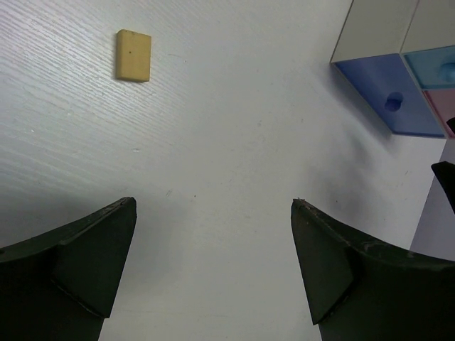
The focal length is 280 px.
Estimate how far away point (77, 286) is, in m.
0.091
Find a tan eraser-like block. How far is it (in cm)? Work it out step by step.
Location: (133, 44)
Edge pixels: (132, 80), (134, 32)
Apparent size = sqrt((134 - 132)^2 + (80 - 32)^2) = 48 px
Physical size: about 3.3 cm
Depth = focal length * physical size / apparent size = 280 * 3.3 / 48 = 19.2 cm
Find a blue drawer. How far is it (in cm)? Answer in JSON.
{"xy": [381, 78], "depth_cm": 34.0}
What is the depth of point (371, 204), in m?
0.488
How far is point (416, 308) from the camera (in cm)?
5.6
